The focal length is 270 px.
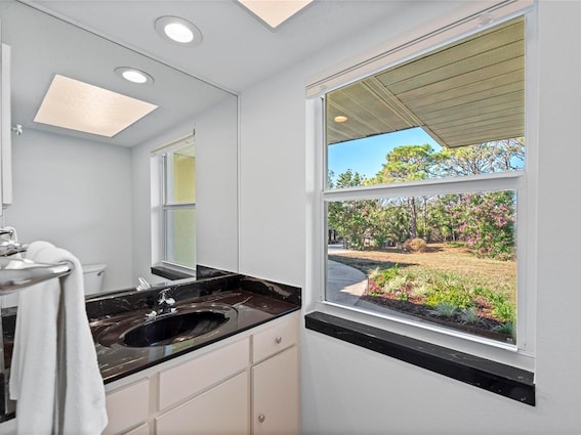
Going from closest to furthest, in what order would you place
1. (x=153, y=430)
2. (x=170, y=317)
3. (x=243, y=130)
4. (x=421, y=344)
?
(x=153, y=430), (x=421, y=344), (x=170, y=317), (x=243, y=130)

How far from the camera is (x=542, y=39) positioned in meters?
0.93

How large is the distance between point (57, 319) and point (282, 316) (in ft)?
3.71

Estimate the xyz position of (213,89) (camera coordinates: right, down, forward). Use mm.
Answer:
(-537, -899, 1938)

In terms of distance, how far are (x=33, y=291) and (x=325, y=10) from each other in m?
1.50

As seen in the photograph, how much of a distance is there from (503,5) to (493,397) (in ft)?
4.81

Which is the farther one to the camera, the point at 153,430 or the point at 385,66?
the point at 385,66

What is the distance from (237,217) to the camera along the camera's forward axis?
6.74ft

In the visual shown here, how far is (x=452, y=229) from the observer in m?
1.23

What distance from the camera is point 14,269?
36cm

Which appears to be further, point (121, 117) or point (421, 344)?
point (121, 117)

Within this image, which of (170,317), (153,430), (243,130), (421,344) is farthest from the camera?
(243,130)

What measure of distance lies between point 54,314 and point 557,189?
144 cm

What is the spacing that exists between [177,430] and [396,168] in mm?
1506

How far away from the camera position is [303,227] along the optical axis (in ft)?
5.39

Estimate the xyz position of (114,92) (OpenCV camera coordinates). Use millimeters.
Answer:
(-983, -699, 1553)

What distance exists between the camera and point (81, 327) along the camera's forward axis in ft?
1.94

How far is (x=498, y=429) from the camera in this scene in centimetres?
102

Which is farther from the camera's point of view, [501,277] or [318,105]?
[318,105]

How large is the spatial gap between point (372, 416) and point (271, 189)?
1.38 meters

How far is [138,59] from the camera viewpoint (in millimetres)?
1578

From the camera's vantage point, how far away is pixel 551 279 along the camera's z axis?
92 cm

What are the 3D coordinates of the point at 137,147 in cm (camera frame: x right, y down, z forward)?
(-89, -41, 163)
